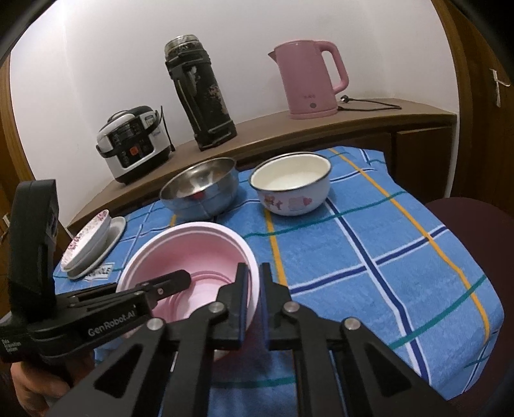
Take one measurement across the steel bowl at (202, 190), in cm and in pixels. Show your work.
True size ≈ 10.7 cm
Edges: (167, 207), (238, 175)
Size in pixels = √((238 − 167)² + (207 − 175)²) = 78 px
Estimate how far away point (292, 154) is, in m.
0.28
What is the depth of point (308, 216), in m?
0.23
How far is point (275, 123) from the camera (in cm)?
52.0
